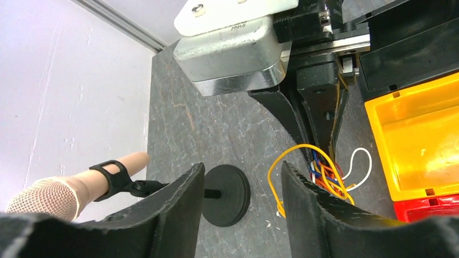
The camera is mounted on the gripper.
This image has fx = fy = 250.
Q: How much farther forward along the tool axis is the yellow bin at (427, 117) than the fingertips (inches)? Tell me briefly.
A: 5.7 inches forward.
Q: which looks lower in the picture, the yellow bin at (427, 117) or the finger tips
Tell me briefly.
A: In the picture, the finger tips appear lower than the yellow bin at (427, 117).
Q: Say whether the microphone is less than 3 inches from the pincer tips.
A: no
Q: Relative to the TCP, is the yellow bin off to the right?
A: yes
